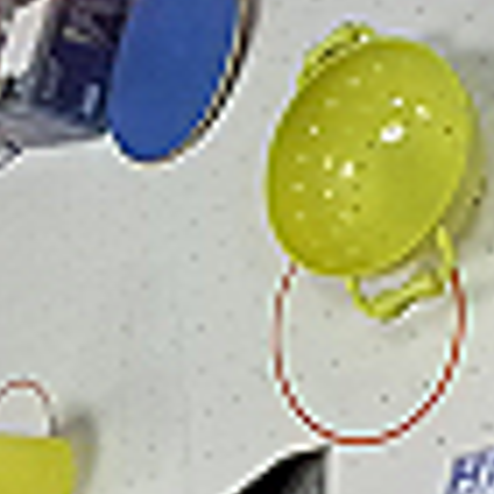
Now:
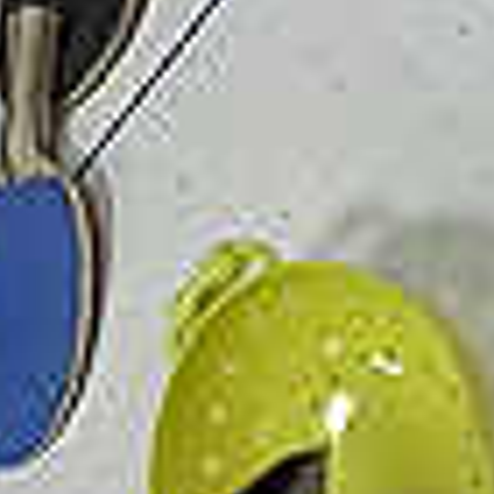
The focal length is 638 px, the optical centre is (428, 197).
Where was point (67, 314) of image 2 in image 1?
[215, 66]
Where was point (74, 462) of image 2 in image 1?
[196, 166]
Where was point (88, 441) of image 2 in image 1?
[209, 156]
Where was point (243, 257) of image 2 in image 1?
[357, 33]
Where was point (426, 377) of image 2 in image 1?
[446, 137]
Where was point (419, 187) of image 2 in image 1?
[478, 29]
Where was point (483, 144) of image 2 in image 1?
out of view
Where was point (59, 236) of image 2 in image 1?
[222, 12]
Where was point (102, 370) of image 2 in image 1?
[230, 110]
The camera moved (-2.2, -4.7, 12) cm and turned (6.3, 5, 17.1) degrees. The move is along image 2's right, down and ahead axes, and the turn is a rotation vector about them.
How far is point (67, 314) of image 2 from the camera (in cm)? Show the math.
Match in image 1: (215, 66)
Lens distortion: small
With the camera's turn undone = (215, 66) rotated by (-6.3, -5, -17.1) degrees = (135, 211)
Disparity in y = 211 - 314 = -103 px
Pixels from centre = 211 - 197 = 14 px
Depth = (focal length * move down - pixels from centre * move ahead) / disparity = (638 * (-4.7) - 14 * 12) / (-103) = (-2998.6 - 168) / (-103) = -3166.6 / (-103) = 30.7 cm
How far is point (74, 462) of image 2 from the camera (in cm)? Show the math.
Match in image 1: (196, 166)
Lens distortion: small
With the camera's turn undone = (196, 166) rotated by (-6.3, -5, -17.1) degrees = (141, 317)
Disparity in y = 317 - 462 = -145 px
Pixels from centre = 317 - 197 = 120 px
Depth = (focal length * move down - pixels from centre * move ahead) / disparity = (638 * (-4.7) - 120 * 12) / (-145) = (-2998.6 - 1440) / (-145) = -4438.6 / (-145) = 30.6 cm
